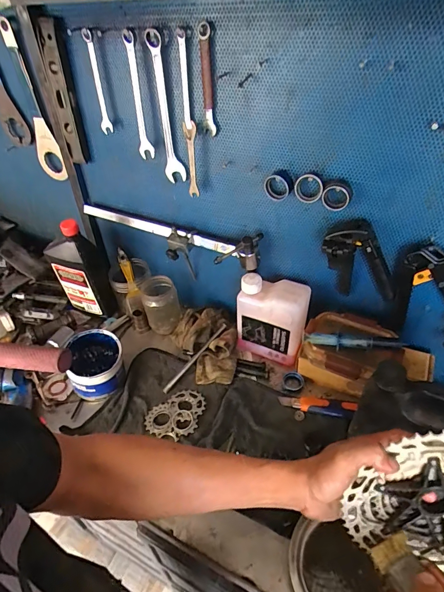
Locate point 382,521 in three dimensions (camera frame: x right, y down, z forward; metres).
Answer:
(0.183, 0.257, 0.404)

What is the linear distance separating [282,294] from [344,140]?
0.26 metres

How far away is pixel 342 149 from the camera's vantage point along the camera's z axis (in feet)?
1.58

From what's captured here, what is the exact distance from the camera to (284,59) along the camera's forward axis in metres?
0.45

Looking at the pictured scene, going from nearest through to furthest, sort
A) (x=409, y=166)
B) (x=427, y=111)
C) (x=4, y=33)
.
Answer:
(x=427, y=111) < (x=409, y=166) < (x=4, y=33)

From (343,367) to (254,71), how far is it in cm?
44.0

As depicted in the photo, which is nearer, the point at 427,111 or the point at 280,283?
the point at 427,111

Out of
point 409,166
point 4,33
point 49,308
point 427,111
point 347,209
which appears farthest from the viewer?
point 49,308

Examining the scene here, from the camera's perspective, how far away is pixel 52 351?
434 mm

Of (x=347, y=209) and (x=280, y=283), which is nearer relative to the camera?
(x=347, y=209)

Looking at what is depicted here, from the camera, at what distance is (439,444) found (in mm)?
352

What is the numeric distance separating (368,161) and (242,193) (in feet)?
0.64

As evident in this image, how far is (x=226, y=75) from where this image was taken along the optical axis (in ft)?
1.60

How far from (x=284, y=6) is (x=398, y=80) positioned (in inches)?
6.09

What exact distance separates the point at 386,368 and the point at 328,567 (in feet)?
0.93

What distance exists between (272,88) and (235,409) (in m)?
0.51

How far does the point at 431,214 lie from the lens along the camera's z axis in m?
0.48

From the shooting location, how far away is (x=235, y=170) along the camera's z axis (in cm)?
56.4

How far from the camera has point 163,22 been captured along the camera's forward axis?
1.586 feet

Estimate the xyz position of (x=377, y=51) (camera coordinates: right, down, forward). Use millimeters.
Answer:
(174, -274, 397)

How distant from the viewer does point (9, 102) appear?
67.8 centimetres

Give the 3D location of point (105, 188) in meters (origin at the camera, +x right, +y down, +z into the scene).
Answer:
(-0.235, -0.217, 0.717)
